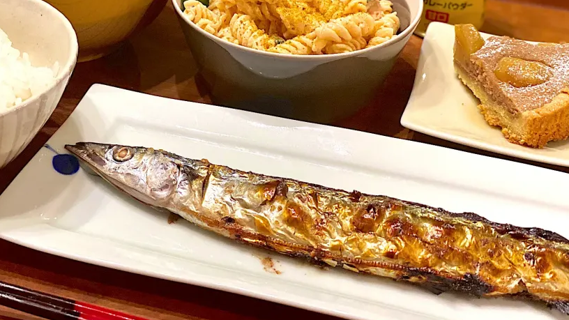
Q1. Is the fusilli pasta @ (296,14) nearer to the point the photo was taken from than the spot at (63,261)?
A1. No

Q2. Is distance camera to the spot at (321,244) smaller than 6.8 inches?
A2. No

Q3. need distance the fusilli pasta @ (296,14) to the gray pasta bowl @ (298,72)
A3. 1.6 inches

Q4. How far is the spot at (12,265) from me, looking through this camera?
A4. 16.8 inches

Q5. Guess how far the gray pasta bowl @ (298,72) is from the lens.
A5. 18.8 inches

